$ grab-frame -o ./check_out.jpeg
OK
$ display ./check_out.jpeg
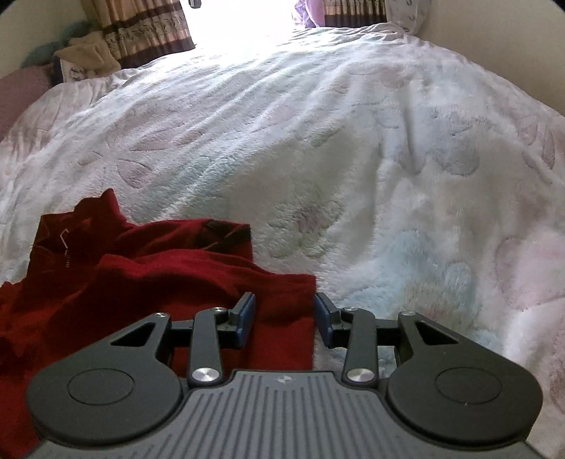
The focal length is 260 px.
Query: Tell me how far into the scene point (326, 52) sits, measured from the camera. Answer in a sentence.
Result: I'd say 626 millimetres.
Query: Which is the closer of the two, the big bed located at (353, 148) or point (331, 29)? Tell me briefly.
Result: The big bed located at (353, 148).
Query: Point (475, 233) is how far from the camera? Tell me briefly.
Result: Estimated at 173 millimetres.
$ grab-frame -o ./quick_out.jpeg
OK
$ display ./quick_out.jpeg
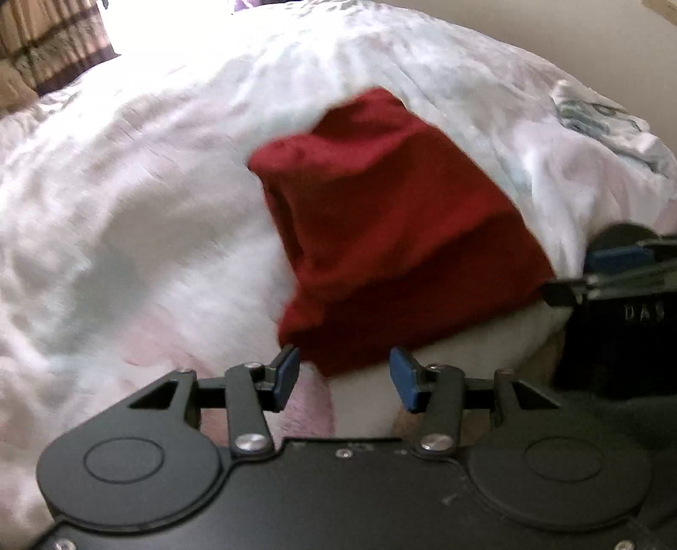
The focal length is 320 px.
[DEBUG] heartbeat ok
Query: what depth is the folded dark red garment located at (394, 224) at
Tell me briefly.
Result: Around 272 millimetres.
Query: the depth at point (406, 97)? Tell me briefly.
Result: 408 millimetres.
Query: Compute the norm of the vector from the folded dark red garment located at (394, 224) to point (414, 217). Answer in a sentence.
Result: The distance is about 20 millimetres.
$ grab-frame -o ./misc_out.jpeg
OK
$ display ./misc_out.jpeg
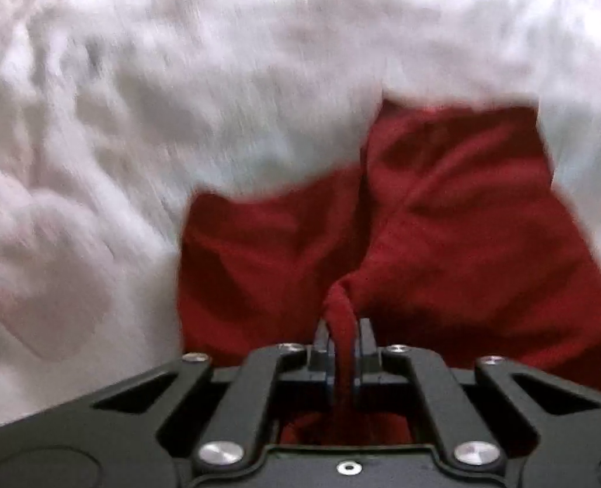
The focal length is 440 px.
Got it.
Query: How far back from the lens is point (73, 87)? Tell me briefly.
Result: 418 millimetres from the camera.
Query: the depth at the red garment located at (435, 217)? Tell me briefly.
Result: Approximately 227 millimetres.
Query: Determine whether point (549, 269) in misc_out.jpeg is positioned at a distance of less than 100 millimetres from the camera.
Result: no
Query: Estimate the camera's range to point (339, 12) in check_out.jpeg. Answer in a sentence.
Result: It's roughly 1305 millimetres from the lens.
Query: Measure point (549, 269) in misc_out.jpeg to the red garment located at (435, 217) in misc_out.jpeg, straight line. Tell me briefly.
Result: Straight line: 69 millimetres.
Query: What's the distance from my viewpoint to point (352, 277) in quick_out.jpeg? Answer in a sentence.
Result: It's roughly 243 millimetres from the lens.
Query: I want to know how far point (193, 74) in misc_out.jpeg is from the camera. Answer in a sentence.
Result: It's about 425 millimetres away.
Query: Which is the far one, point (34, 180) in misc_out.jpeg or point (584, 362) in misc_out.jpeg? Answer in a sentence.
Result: It's point (34, 180) in misc_out.jpeg.
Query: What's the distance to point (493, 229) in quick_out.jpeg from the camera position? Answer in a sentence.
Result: I'd estimate 260 millimetres.
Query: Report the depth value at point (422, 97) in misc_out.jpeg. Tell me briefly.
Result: Roughly 396 millimetres.
